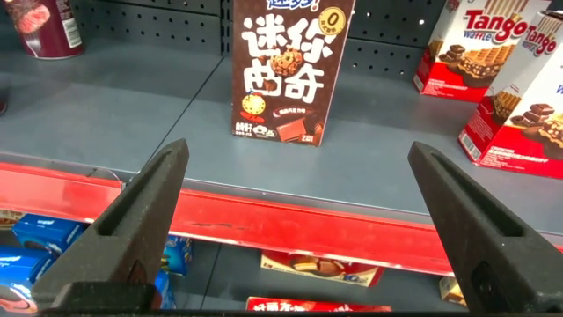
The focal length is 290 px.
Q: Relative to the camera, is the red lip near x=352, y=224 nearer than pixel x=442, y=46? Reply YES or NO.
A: YES.
